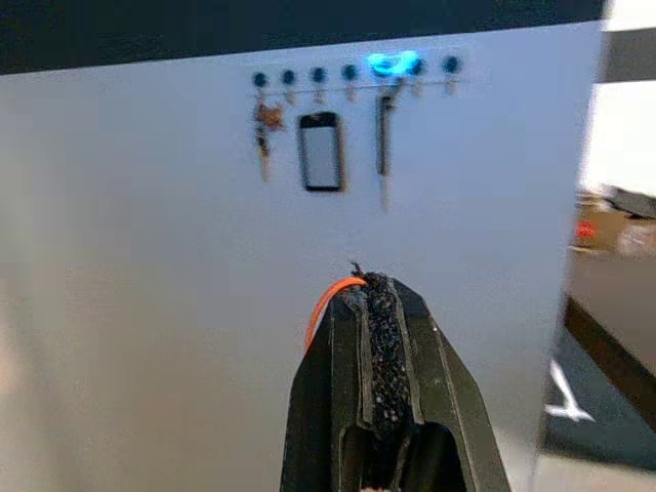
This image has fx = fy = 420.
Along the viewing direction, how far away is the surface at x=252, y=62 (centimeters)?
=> 48.1 cm
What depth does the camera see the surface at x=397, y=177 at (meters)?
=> 0.480 m
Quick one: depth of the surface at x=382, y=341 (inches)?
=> 3.2 in
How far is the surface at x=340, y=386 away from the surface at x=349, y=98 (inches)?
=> 17.2 in
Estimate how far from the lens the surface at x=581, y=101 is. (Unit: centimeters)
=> 42.4 cm
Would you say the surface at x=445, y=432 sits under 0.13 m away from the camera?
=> yes
